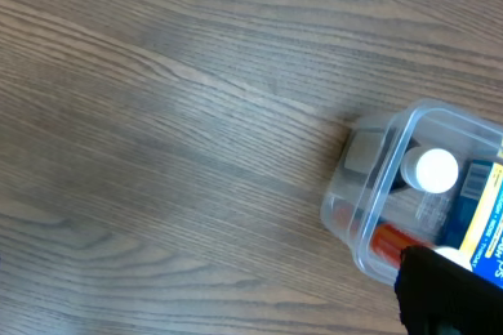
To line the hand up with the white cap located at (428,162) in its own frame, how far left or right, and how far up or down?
right: 152 mm / down: 77 mm
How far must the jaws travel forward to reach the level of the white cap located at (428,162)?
159 mm
